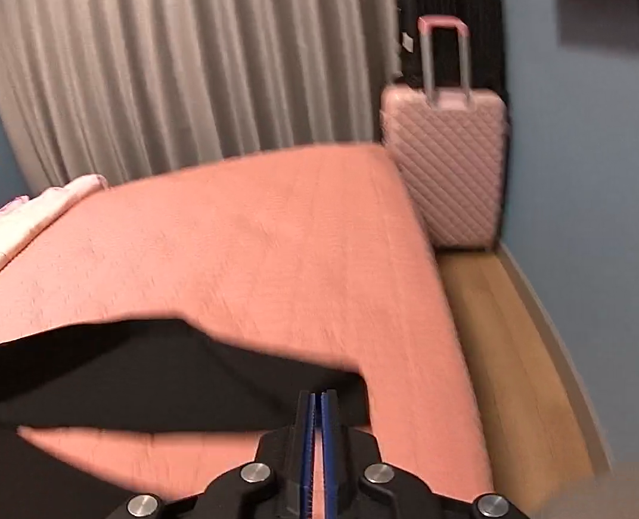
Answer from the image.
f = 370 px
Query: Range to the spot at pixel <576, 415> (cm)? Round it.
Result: 67
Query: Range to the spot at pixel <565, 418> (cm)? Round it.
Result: 68
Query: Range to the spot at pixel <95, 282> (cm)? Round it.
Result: 58
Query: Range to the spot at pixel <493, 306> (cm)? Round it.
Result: 106
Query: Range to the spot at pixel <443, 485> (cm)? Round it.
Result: 23
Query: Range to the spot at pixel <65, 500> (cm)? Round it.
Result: 22
